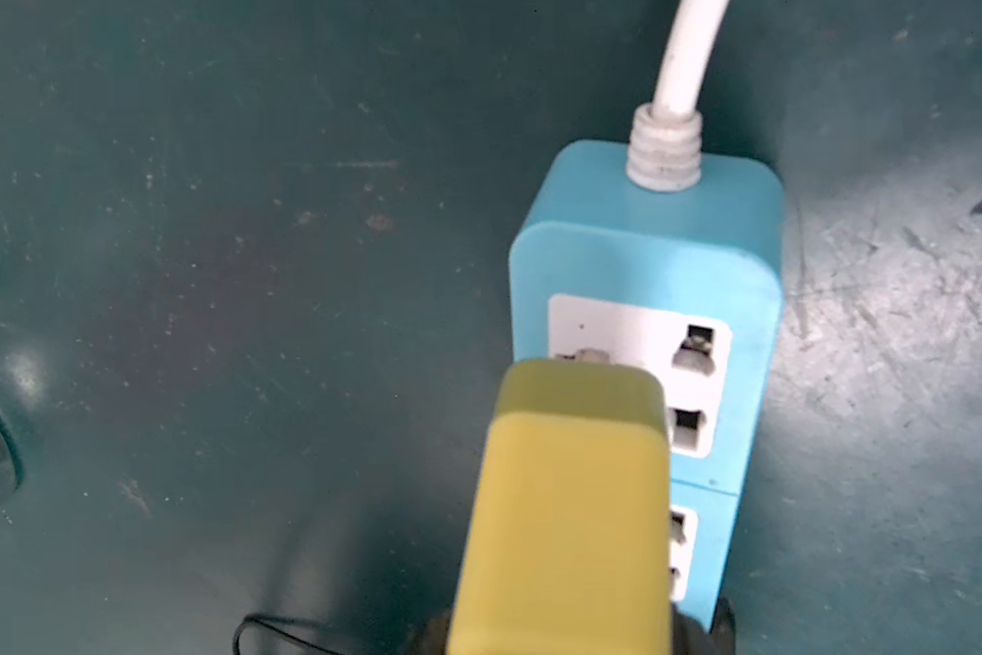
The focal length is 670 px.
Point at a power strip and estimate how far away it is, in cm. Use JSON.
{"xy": [643, 276], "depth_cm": 10.9}
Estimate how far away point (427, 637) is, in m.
0.080
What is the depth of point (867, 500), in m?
0.170
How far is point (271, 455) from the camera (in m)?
0.233
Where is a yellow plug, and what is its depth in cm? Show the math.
Location: (564, 616)
Opposite edges: (464, 562), (668, 597)
Apparent size = √((668 - 464)² + (597 - 562)²) = 207 px
Actual size ≈ 2.3 cm
Depth = focal length · actual size / apparent size = 670 · 2.3 / 207 = 7.4 cm
